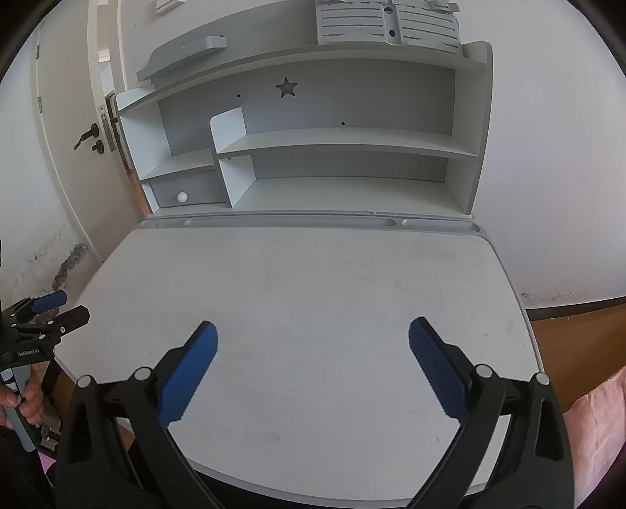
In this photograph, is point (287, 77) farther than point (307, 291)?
Yes

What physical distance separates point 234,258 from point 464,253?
365 mm

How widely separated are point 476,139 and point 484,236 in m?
0.178

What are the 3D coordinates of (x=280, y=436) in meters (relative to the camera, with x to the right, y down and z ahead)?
(-0.030, 0.163, 0.174)

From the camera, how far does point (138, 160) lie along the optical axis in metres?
0.443

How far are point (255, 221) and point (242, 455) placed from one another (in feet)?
1.228

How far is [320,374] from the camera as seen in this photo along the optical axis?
8.65 inches

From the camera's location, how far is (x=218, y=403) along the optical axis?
198 millimetres

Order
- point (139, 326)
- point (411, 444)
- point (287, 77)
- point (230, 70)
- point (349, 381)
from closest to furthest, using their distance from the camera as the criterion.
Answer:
point (411, 444) < point (349, 381) < point (139, 326) < point (230, 70) < point (287, 77)

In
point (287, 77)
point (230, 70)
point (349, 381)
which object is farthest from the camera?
point (287, 77)

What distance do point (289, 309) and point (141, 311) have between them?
0.235m

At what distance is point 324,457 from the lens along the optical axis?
15.7 centimetres

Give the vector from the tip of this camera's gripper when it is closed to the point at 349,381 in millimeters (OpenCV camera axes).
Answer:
(34, 84, 83)

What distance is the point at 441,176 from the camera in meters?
0.499

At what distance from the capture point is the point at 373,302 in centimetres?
27.9

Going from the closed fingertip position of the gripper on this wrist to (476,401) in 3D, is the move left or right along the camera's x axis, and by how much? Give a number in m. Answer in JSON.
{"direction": "right", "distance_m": 0.049}

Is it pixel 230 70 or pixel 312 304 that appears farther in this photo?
pixel 230 70

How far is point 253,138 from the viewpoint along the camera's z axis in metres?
0.462

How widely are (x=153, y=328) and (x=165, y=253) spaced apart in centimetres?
17.0

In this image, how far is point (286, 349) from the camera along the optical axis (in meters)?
0.244

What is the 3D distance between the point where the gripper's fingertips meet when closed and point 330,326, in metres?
0.139

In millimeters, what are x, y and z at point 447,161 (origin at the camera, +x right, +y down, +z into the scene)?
(315, -227, 470)

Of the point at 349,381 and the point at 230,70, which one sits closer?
the point at 349,381

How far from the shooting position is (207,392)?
0.207 m

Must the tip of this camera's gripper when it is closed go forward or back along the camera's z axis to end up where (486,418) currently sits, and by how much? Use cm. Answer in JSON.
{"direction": "back", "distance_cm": 8.6}

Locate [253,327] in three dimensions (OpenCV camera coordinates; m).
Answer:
(-0.071, 0.082, 0.267)

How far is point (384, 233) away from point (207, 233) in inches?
12.56
